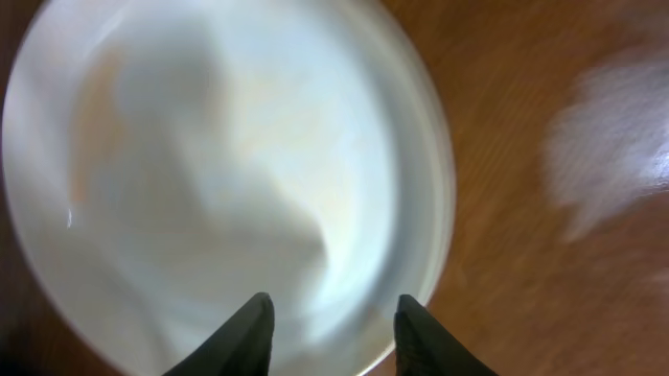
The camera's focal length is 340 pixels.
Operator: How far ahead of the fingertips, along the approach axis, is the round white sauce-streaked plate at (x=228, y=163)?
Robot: 6cm.
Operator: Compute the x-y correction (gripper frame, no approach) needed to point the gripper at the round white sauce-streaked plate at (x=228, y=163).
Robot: 4cm left and 2cm up.
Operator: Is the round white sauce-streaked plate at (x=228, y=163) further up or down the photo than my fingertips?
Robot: Up.
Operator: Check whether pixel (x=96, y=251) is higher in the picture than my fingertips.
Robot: Yes.
